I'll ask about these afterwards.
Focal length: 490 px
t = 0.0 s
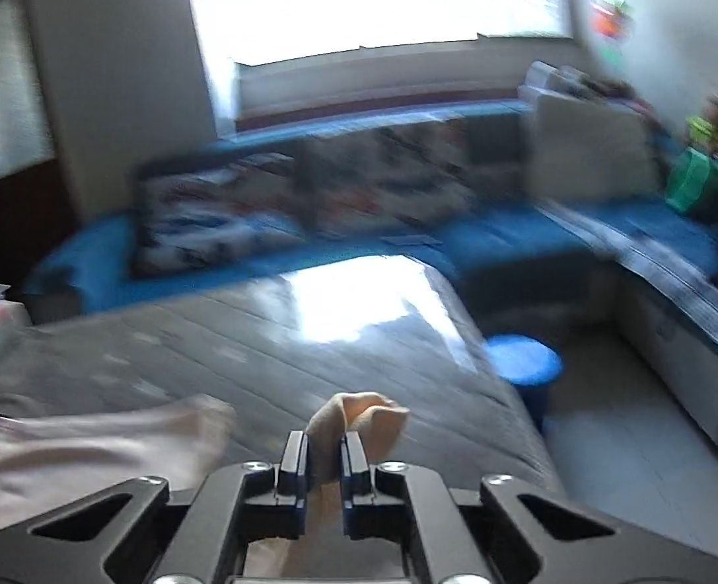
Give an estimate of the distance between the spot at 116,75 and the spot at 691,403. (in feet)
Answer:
8.1 feet.
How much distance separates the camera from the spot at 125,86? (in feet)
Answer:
6.1 feet.
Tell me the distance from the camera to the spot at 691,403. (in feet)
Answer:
3.7 feet.
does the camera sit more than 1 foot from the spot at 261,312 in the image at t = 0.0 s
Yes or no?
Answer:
Yes.
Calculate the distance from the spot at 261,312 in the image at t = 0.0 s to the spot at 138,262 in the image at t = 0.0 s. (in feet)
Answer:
4.4 feet.
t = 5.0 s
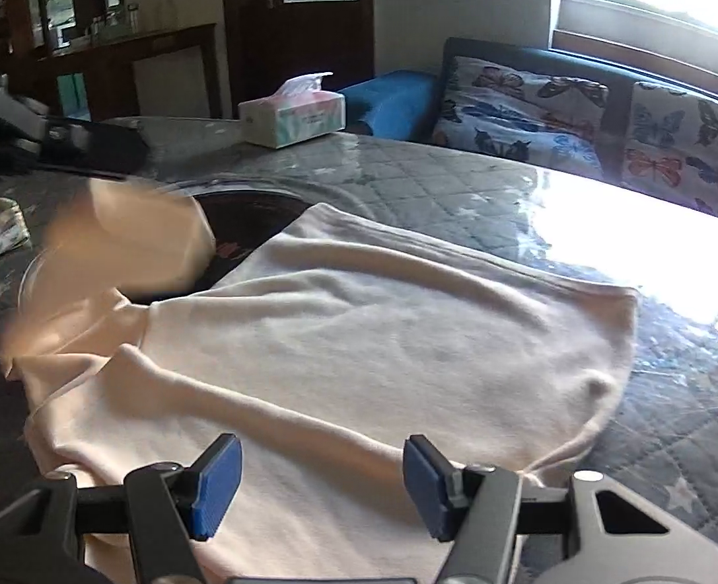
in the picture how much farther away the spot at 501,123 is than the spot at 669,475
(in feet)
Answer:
4.6 feet.
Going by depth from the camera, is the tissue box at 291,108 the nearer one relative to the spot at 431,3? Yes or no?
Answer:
Yes.
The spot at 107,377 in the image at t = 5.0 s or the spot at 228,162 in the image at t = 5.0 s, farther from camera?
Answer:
The spot at 228,162 in the image at t = 5.0 s.
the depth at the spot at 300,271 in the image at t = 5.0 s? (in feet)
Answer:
1.2 feet.
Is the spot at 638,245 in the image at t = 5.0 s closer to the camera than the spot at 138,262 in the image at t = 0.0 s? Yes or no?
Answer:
Yes.
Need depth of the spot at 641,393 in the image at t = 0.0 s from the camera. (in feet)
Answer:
4.2 feet.
